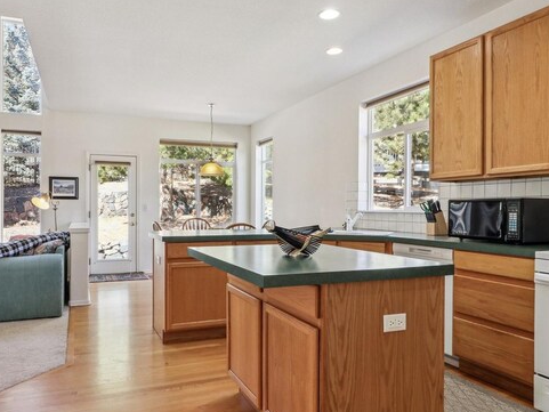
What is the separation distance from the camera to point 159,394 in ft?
7.90

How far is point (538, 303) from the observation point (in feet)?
7.83

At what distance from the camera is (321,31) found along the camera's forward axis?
12.1 ft

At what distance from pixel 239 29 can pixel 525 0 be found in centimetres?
216

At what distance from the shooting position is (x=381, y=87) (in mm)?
4551

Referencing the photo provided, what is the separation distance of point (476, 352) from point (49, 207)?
18.9 feet

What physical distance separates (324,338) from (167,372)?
1684mm

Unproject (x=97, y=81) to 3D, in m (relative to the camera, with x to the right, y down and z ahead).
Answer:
(-2.20, -1.55, 5.01)

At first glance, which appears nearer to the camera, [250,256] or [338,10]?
[250,256]

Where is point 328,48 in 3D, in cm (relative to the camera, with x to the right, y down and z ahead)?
(51, -152, 407)

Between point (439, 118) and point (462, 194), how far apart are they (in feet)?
2.27

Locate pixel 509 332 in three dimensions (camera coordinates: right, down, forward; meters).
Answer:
(1.39, 0.76, 2.57)

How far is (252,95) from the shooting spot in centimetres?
572

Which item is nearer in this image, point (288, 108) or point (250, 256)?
point (250, 256)

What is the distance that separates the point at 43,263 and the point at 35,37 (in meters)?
2.13

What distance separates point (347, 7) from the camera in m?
3.25

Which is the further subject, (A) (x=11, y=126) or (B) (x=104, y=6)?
(A) (x=11, y=126)

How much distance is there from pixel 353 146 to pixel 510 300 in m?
2.73

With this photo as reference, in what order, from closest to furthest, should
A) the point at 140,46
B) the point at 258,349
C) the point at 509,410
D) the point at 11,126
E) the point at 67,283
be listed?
the point at 258,349 → the point at 509,410 → the point at 140,46 → the point at 67,283 → the point at 11,126

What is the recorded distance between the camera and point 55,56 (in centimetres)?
413

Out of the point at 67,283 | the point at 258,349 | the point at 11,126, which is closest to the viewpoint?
the point at 258,349

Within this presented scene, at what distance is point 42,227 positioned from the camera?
249 inches

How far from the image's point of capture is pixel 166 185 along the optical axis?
23.8ft
